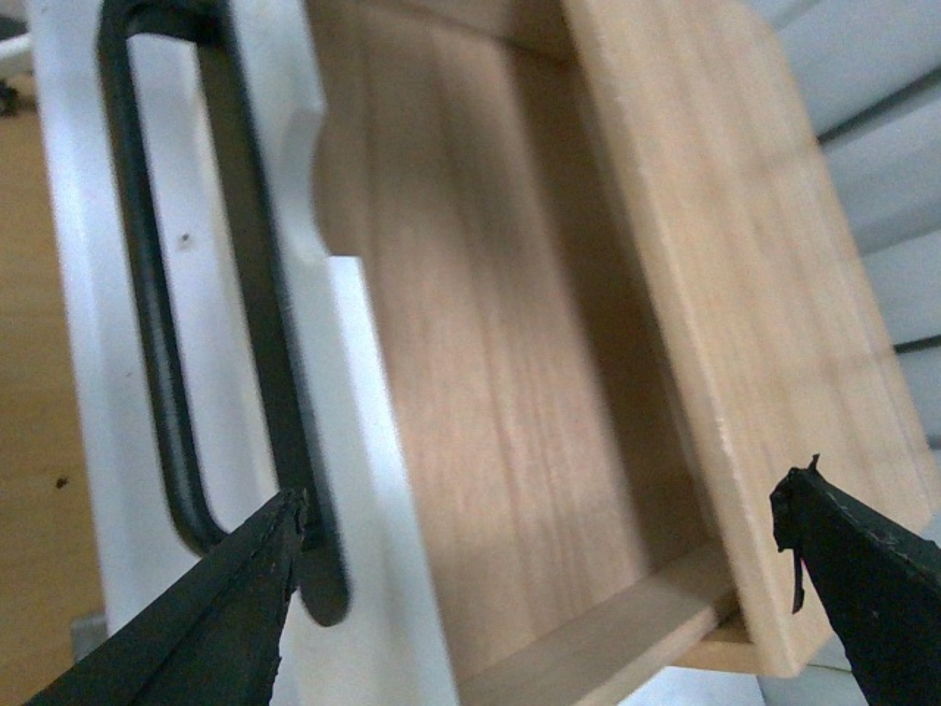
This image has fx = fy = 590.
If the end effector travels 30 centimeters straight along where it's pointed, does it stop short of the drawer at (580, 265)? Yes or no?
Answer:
no
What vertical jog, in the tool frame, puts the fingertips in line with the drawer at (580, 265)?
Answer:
down by 4.5 centimeters
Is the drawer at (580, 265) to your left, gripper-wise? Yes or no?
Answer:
no
